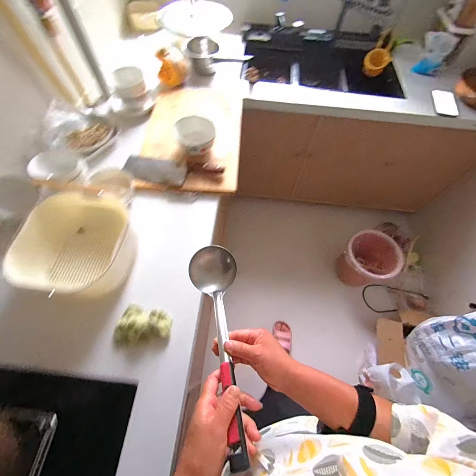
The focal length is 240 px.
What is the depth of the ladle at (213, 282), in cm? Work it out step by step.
Edge pixels: (214, 245), (230, 471)
True size ≈ 37.9 cm
Size in the image = √((230 - 214)² + (471 - 245)²) = 227 px
Distance from the camera = focal length · true size / size in the image = 240 · 37.9 / 227 = 40.1 cm
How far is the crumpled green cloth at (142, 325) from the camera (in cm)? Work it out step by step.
Edge pixels: (115, 326), (172, 326)
True size ≈ 13.4 cm
Size in the image = 172 - 115 = 57 px
Distance from the camera = focal length · true size / size in the image = 240 · 13.4 / 57 = 56.4 cm
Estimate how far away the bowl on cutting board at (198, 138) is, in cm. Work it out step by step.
Edge pixels: (176, 133), (216, 133)
True size ≈ 12.7 cm
Size in the image = 216 - 176 = 40 px
Distance from the camera = focal length · true size / size in the image = 240 · 12.7 / 40 = 76.2 cm
